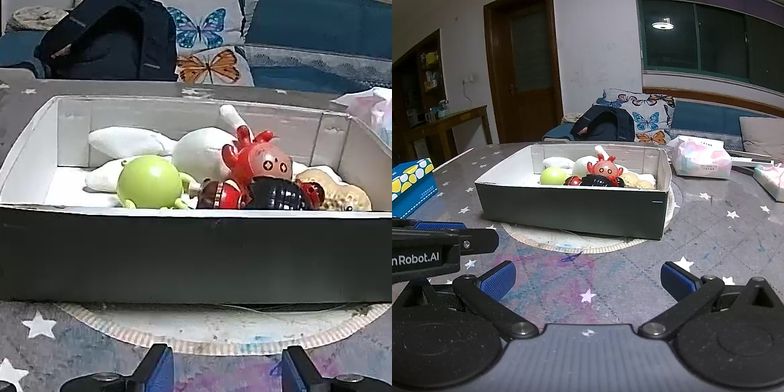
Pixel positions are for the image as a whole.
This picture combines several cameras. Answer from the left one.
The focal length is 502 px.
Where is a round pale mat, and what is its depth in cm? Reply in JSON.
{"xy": [225, 324], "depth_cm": 30.7}
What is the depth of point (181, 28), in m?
1.614
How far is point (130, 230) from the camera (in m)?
0.273
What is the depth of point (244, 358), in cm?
28.4
